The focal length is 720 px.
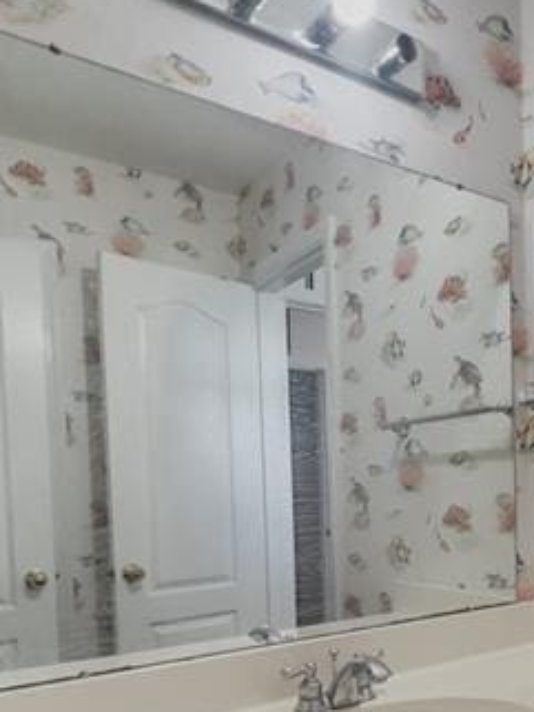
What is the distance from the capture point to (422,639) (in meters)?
1.33

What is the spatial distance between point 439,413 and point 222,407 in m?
0.51

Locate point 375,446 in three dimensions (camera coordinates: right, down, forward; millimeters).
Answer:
(223, 189, 1437)

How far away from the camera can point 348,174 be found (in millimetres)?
1474

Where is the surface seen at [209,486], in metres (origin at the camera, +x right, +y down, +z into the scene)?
(-0.09, 0.23, 1.24)

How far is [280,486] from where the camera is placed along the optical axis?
130 cm

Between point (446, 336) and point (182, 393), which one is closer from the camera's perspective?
point (182, 393)

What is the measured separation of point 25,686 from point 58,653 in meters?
0.06

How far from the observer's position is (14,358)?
115 centimetres

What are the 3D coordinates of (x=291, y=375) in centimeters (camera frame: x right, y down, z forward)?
(5, 5, 137)

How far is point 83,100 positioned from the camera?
127 cm

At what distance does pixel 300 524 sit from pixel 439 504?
0.36 m

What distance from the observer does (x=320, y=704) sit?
1.11 meters

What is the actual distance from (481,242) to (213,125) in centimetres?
64

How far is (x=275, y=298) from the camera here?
1375mm

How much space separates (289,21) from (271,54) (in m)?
0.06

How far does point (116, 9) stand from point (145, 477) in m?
0.70

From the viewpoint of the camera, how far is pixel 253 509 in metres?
1.27

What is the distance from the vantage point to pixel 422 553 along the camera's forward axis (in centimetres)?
143

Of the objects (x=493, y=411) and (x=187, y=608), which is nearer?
(x=187, y=608)
